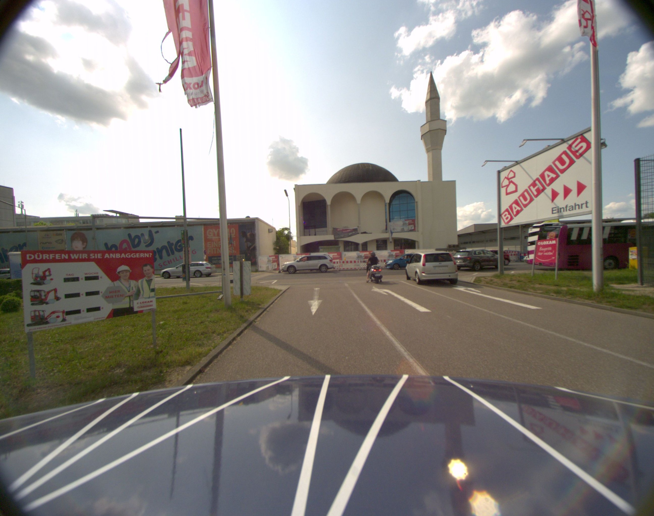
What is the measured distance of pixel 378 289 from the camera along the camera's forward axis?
10488 mm

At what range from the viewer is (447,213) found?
3330 cm

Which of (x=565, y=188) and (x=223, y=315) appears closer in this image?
(x=223, y=315)

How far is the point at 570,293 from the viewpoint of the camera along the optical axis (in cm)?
726

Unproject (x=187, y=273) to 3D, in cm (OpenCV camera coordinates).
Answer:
(-693, 64, 1133)

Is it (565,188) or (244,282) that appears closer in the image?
(244,282)

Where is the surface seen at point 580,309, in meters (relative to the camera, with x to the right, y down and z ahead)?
(6.71, 1.30, 6.12)

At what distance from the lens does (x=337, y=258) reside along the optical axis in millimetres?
25598

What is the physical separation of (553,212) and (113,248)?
45480mm

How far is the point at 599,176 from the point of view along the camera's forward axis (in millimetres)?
6379

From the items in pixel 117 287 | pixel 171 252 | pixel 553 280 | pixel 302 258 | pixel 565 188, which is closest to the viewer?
pixel 117 287

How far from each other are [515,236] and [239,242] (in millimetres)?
40726

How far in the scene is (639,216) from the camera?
722 cm

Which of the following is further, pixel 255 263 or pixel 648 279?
pixel 255 263

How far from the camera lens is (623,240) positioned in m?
14.8

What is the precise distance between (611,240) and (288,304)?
2469 centimetres

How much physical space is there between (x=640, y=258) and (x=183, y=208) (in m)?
17.6

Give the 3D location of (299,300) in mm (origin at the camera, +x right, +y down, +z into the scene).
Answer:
(-1074, 1527, 8667)

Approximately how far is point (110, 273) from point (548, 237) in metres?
21.8

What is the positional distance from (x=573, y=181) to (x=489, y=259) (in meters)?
10.6

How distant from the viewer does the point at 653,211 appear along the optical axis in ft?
22.7

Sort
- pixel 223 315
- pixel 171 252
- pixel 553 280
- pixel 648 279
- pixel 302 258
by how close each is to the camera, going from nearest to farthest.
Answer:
pixel 223 315
pixel 648 279
pixel 553 280
pixel 302 258
pixel 171 252

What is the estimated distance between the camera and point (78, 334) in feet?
10.2
